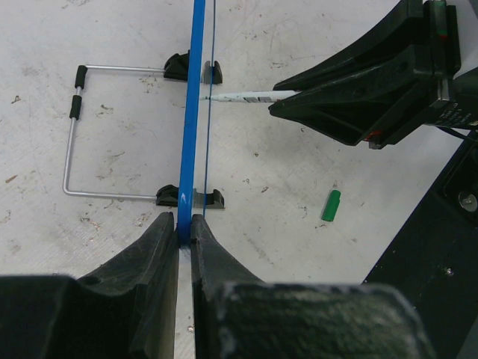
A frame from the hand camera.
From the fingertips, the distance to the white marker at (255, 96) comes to 7.1in.
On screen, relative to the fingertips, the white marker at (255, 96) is higher.
